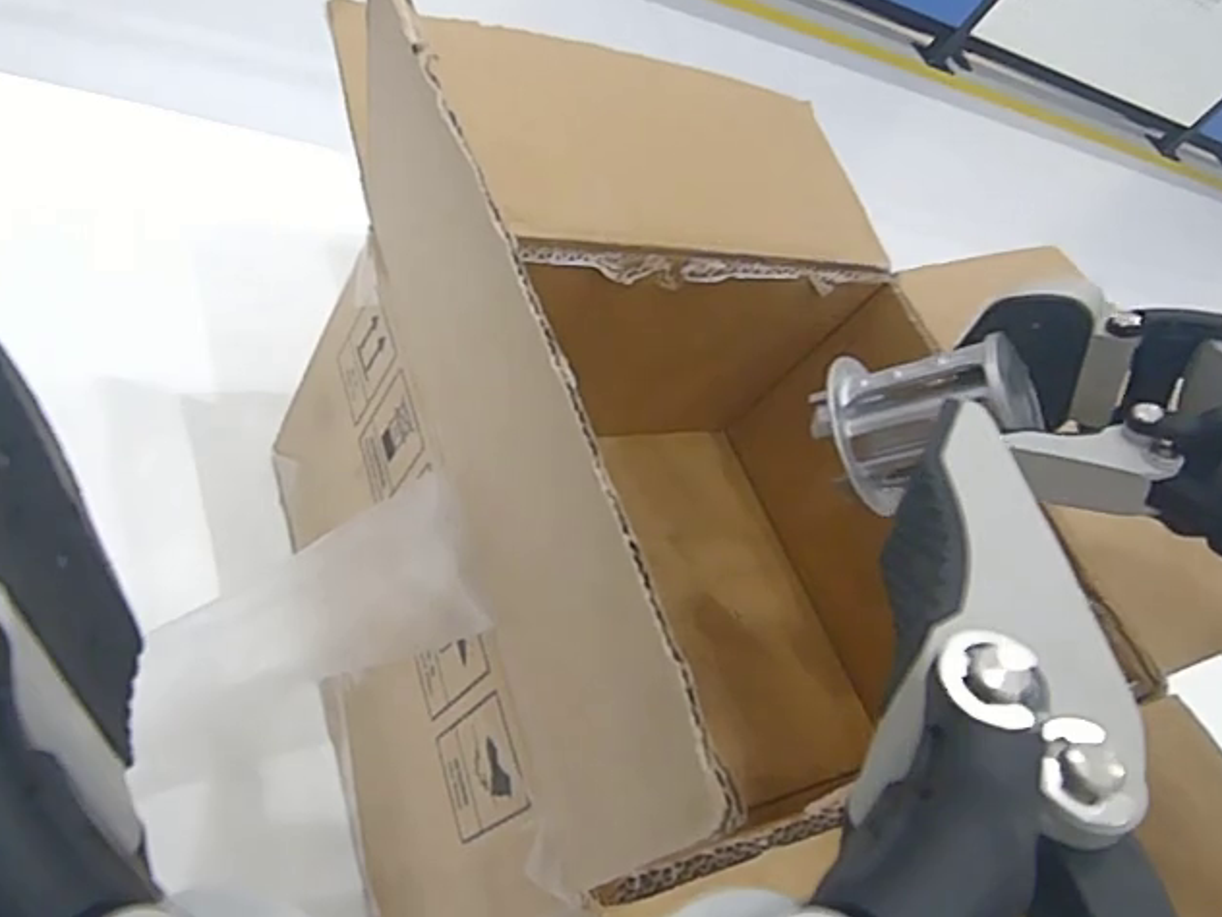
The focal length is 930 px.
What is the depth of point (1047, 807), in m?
0.076
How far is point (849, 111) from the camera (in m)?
2.521
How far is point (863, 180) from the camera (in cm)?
231.8
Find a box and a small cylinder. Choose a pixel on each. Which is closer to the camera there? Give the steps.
Box: pixel (608, 289), depth ≈ 43.6 cm
Small cylinder: pixel (884, 416), depth ≈ 30.1 cm
Depths: 30.1 < 43.6
Closer: small cylinder
